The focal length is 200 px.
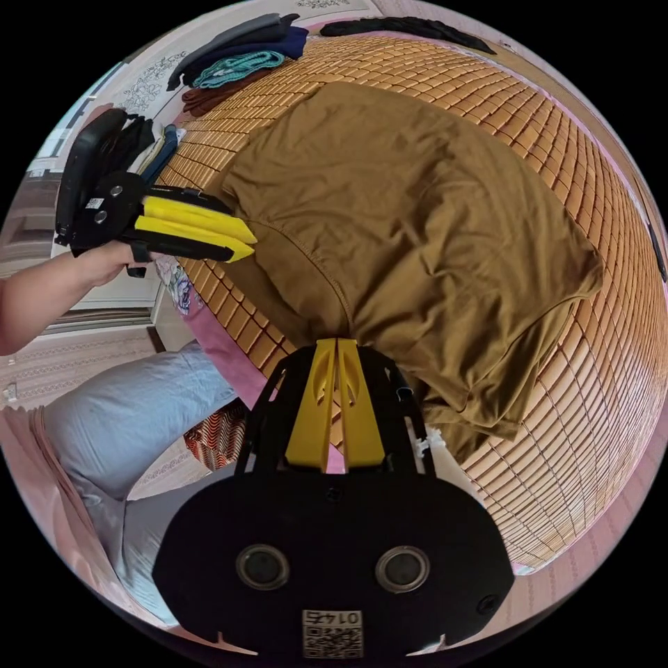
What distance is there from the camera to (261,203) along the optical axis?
0.164m

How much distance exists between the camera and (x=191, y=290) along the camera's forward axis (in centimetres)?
22.0

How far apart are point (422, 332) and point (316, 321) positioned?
0.084 m

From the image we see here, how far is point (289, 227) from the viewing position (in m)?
0.158

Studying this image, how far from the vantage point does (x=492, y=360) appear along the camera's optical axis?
0.118 metres

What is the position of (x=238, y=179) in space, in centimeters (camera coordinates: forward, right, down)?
(16.9, -11.7, -19.7)

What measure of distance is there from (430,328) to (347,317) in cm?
6.5

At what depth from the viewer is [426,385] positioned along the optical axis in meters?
0.142

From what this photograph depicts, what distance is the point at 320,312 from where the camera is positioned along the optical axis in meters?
0.155

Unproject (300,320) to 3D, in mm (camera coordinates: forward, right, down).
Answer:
(164, -29, -19)

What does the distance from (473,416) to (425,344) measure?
7.4cm

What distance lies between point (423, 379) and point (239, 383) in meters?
0.190

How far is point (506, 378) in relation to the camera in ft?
0.385

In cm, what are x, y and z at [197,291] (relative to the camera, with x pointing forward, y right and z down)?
(21.4, -18.0, -6.6)

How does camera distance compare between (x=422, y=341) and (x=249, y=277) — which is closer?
(x=422, y=341)

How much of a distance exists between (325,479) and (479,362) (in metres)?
0.137

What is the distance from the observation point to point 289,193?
155 mm

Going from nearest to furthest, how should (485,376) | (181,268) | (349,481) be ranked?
1. (349,481)
2. (485,376)
3. (181,268)

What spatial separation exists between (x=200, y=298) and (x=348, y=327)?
200 mm

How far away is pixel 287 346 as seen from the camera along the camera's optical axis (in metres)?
0.181

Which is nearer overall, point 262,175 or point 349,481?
point 349,481

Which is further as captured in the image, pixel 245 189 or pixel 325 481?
pixel 245 189

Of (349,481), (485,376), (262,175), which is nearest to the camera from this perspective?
(349,481)
